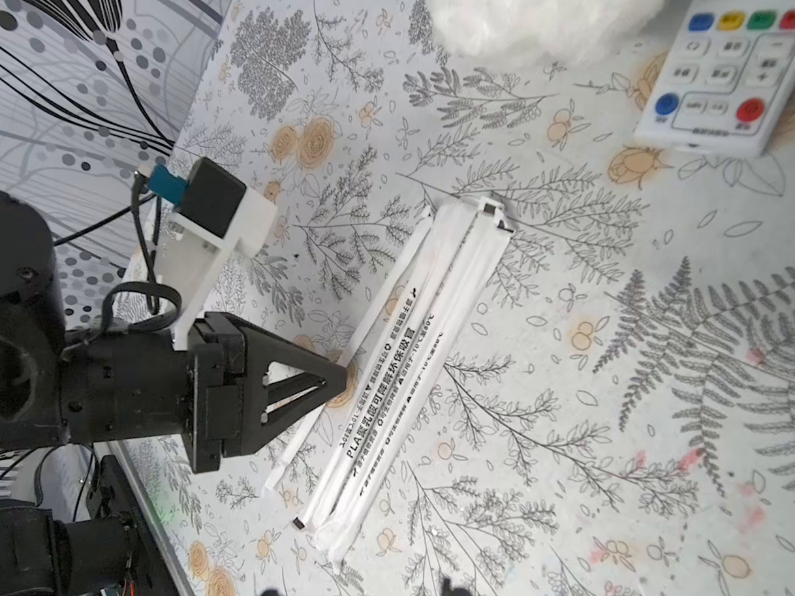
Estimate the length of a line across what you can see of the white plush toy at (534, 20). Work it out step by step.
Real size: about 9.8 cm
Edge pixels: (432, 20), (648, 20)
Size in pixels = 648 - 432 = 216 px
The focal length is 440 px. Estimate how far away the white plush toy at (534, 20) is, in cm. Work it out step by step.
Distance = focal length * real size / size in pixels = 440 * 9.8 / 216 = 20.0 cm
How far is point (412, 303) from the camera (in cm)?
27.6
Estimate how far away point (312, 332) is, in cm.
33.3
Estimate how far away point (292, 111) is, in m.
0.38
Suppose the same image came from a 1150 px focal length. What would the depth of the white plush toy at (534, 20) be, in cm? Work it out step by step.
Distance = focal length * real size / size in pixels = 1150 * 9.8 / 216 = 52.2 cm
